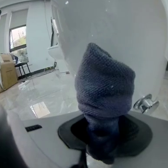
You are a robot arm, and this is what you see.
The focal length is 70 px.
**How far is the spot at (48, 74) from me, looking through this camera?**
Its depth is about 133.0 cm.

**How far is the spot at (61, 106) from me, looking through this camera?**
Its depth is about 31.1 cm.

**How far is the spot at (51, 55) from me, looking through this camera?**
Its depth is about 101.1 cm.

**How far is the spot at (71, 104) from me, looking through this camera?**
Its depth is about 31.0 cm.

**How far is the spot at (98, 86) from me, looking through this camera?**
Its depth is about 5.5 cm.

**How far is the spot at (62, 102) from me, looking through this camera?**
Its depth is about 33.6 cm.

